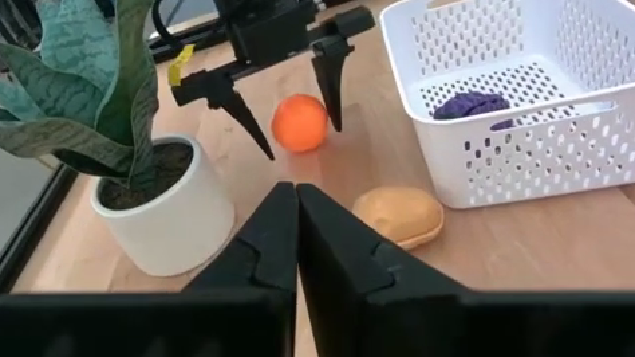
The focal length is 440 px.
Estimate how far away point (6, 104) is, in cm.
28.8
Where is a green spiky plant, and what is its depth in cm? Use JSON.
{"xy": [63, 86], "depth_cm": 28.5}
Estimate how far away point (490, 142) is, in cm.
25.3
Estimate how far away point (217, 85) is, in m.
0.363
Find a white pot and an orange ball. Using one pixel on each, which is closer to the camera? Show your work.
White pot: at (170, 232), depth ≈ 32.4 cm
Orange ball: at (299, 124), depth ≈ 38.6 cm
Compare the depths: 32.4 < 38.6
Closer to the camera: white pot
